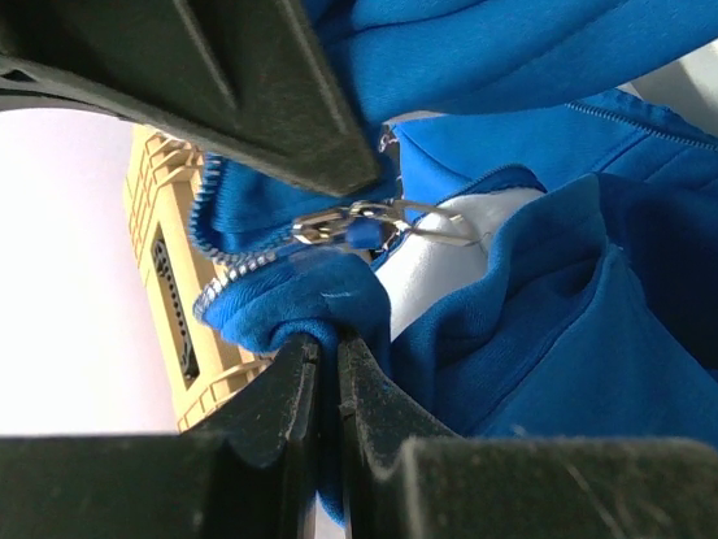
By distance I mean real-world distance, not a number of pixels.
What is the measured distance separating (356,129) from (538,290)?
0.091 m

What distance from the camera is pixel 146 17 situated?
121 millimetres

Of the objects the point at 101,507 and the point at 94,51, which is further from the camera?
the point at 94,51

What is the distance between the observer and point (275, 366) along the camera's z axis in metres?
0.110

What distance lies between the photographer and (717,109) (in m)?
0.320

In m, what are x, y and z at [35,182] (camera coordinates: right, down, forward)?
(-0.459, -0.123, 0.774)

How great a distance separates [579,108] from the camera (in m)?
0.348

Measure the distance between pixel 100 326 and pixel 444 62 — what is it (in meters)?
0.733

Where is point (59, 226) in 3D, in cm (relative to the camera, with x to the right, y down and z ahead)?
(-42.1, -6.0, 76.8)

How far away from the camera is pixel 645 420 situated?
0.192 meters

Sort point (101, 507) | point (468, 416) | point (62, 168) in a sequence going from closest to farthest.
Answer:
1. point (101, 507)
2. point (468, 416)
3. point (62, 168)

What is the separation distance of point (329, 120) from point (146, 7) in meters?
0.047

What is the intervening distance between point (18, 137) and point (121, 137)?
14.2cm

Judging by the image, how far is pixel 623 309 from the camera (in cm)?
19.2

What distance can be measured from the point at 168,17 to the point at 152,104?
0.063ft

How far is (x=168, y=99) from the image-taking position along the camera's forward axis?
12.5 cm

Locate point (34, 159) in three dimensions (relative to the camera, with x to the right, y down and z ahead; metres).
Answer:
(-0.468, -0.159, 0.785)

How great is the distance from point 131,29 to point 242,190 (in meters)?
0.043

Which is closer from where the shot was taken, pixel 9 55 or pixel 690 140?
pixel 9 55

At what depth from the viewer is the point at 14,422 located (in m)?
0.663

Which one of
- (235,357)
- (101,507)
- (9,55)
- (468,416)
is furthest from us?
(235,357)

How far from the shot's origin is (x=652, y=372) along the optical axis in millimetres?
199

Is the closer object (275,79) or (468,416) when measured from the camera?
(275,79)
